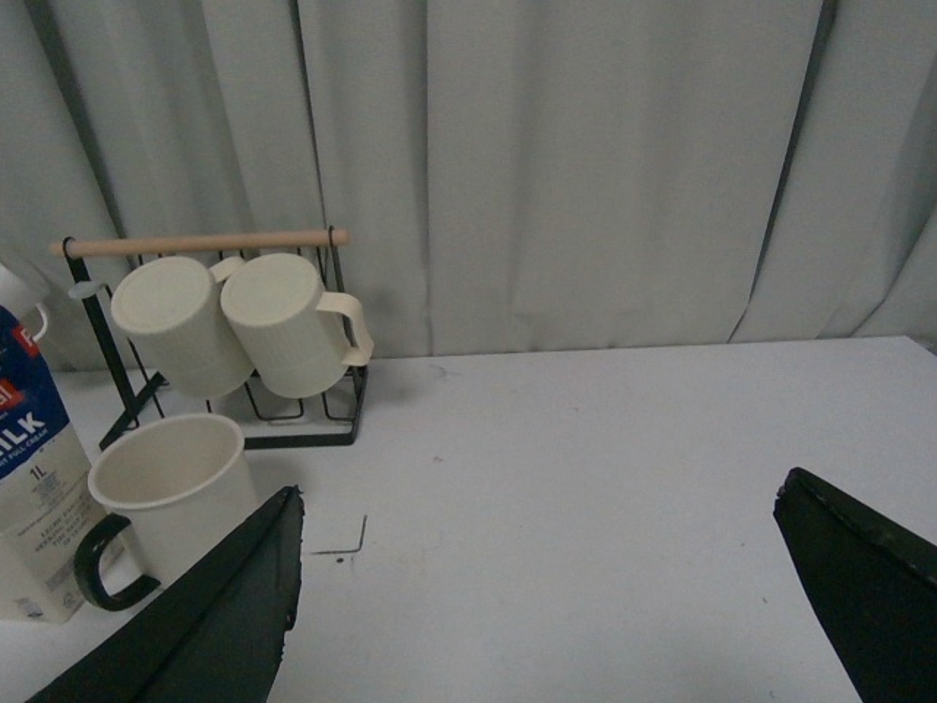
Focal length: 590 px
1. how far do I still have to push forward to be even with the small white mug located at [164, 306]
Still 31.1 cm.
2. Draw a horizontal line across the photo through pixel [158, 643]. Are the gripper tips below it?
No.
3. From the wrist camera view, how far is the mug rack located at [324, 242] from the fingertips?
About 42.7 cm.
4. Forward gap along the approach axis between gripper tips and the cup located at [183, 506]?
It's 18.4 cm.
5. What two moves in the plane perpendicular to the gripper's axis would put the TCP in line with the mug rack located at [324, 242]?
Move the gripper 13.1 cm left and 9.1 cm down.
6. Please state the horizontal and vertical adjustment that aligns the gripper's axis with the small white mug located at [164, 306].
It's 23.2 cm left and 11.0 cm down.
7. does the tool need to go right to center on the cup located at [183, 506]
No.
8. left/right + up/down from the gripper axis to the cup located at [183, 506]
In the gripper's own frame, pointing the fingers straight at the cup located at [183, 506] calls for a shift of 18.2 cm left and 18.4 cm down.
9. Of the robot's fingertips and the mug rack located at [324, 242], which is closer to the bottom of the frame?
The robot's fingertips are nearer the bottom of the frame than the mug rack located at [324, 242].
